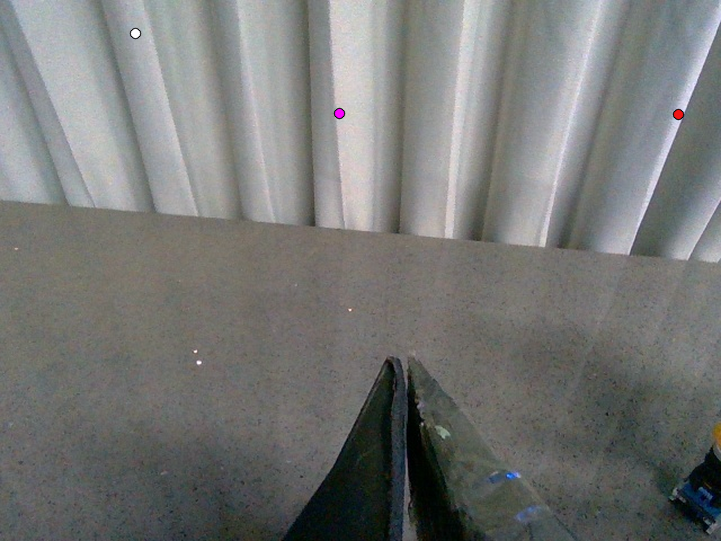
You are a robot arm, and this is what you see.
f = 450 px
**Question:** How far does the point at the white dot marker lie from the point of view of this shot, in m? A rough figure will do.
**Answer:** It's about 0.55 m away.

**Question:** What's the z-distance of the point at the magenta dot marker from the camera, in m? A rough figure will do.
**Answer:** Looks like 0.58 m.

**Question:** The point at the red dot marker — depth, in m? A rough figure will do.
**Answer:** Approximately 0.52 m.

